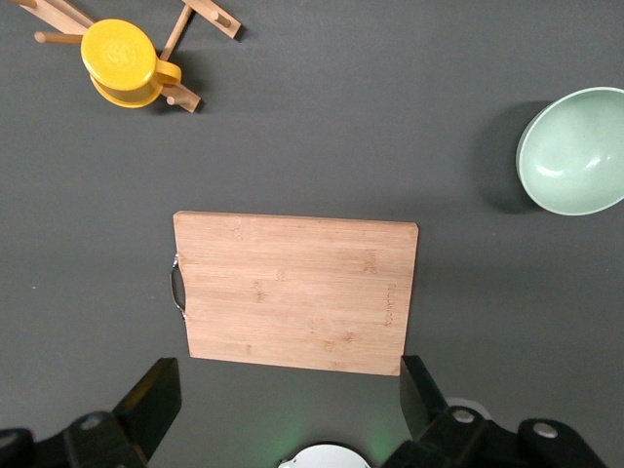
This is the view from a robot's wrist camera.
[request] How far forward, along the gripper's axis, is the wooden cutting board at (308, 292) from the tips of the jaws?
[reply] 36.8 centimeters
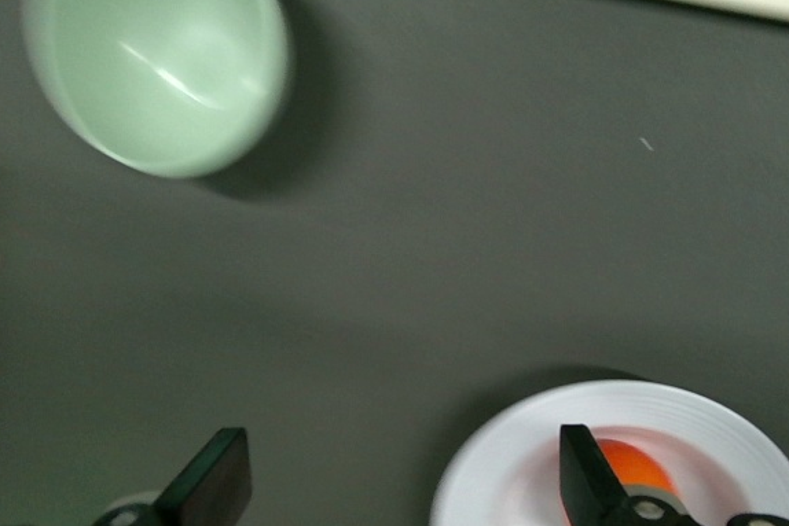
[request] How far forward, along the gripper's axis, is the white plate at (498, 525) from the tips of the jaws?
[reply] 16.2 centimeters
